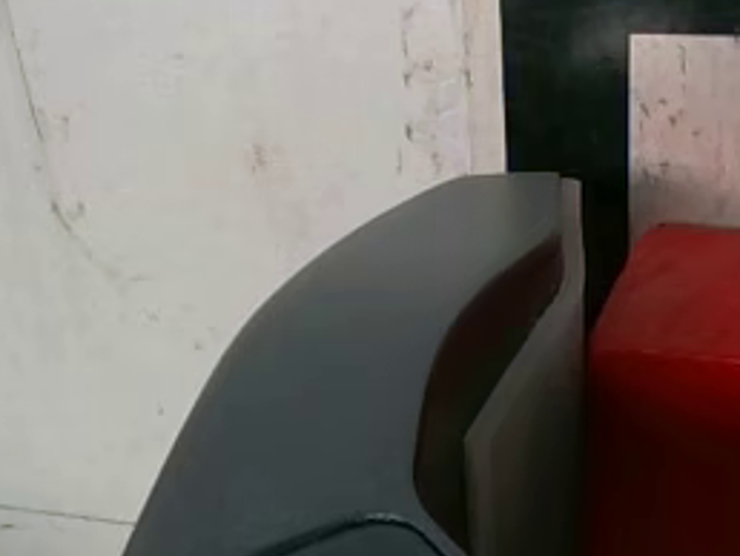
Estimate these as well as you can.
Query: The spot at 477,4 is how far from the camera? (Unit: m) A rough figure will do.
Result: 0.15 meters
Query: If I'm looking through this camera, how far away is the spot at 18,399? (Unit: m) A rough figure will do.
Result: 0.21 meters
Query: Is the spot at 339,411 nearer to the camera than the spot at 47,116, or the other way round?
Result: the spot at 339,411
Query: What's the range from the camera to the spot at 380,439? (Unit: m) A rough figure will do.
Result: 0.08 meters
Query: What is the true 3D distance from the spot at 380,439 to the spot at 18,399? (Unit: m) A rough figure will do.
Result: 0.14 meters
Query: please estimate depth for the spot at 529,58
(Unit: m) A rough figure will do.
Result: 0.15 meters
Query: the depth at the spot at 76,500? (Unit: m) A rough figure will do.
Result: 0.22 meters
